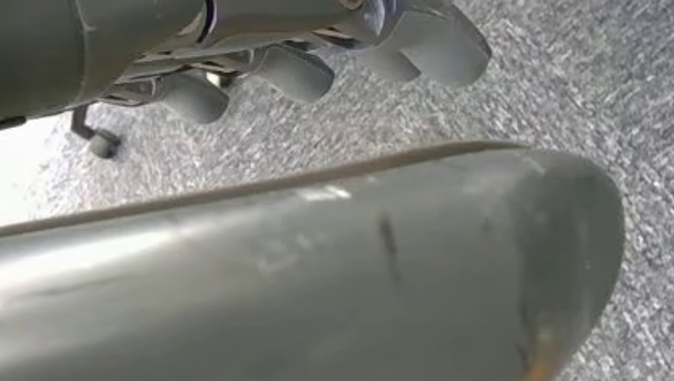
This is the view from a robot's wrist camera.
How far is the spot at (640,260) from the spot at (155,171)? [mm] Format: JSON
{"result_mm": 804}
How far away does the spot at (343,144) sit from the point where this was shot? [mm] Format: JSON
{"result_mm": 934}
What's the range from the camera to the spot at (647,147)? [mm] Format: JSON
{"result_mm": 680}
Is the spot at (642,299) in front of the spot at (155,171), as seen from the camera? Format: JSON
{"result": true}
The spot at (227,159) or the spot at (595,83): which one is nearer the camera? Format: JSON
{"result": "spot at (595,83)"}
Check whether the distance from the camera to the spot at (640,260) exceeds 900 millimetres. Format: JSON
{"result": false}
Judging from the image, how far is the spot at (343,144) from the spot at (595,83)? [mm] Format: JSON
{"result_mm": 327}
